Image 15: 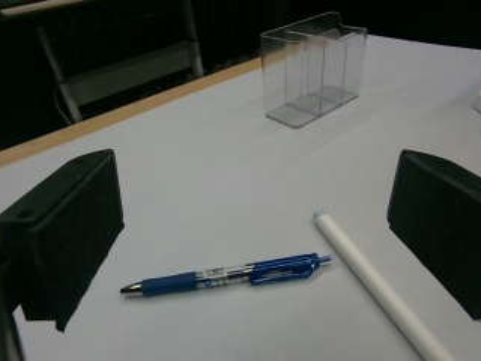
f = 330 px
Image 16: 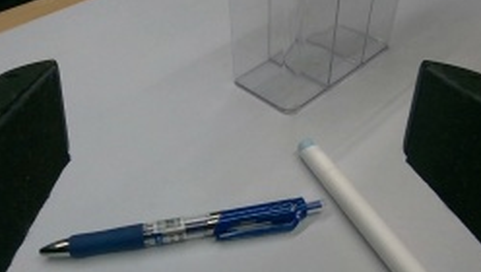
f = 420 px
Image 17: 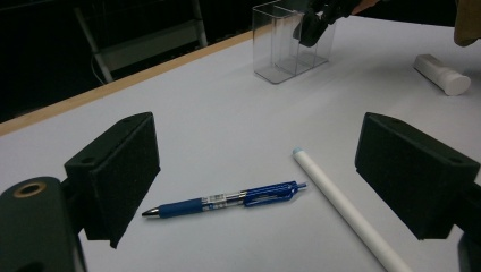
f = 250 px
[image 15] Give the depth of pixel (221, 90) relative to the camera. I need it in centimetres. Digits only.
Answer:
52.3
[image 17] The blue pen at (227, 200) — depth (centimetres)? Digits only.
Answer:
22.0
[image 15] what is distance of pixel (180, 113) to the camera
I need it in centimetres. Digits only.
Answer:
47.0
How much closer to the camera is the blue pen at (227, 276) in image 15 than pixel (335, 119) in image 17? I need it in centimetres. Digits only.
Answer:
7.6
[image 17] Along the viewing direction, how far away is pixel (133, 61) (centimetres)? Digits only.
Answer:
176.4
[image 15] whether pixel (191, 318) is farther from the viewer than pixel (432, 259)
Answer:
Yes
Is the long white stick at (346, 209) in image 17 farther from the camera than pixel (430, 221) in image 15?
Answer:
Yes
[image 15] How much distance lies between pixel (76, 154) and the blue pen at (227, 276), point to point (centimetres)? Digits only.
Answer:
28.8
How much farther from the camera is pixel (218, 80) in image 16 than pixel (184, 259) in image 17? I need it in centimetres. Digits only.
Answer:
14.2
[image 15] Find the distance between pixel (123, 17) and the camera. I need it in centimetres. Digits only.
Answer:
201.9
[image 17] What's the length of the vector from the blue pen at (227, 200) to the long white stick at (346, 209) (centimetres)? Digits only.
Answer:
9.9
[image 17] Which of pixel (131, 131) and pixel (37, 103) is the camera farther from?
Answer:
pixel (37, 103)
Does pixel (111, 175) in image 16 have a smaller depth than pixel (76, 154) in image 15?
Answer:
Yes
